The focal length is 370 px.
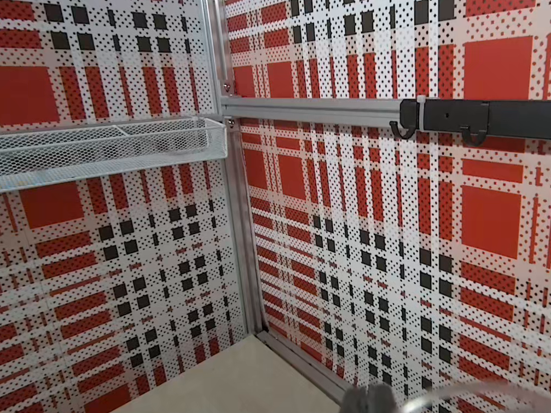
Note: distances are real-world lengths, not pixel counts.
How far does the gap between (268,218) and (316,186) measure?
17.8cm

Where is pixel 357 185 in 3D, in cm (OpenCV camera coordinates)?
(12.4, -2.9, 53.3)

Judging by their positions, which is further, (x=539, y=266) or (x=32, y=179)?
(x=32, y=179)

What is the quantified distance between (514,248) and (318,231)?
33.9 cm

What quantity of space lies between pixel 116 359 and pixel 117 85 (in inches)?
17.65

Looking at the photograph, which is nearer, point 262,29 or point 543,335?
point 543,335

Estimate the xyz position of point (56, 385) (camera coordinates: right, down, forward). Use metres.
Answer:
(-0.344, 0.276, 0.706)

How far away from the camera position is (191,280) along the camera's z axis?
802 millimetres

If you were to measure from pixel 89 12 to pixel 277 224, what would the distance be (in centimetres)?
42.4

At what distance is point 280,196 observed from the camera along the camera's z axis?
708mm

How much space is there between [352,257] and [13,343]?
0.526 metres

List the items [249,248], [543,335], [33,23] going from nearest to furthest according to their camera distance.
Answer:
[543,335]
[33,23]
[249,248]

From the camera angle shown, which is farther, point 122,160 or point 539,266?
point 122,160

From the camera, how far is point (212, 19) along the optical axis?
2.325 feet

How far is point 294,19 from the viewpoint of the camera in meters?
0.553

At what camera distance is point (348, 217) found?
1.859 feet

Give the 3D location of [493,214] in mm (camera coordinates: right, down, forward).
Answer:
(241, 8, 364)

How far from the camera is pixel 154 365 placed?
0.791 m

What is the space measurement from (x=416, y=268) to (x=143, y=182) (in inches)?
19.48

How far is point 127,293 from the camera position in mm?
741

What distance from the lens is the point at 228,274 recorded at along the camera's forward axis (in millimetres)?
846

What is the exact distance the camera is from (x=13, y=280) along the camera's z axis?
650 mm

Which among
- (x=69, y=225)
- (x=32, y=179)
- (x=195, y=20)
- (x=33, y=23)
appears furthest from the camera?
(x=195, y=20)
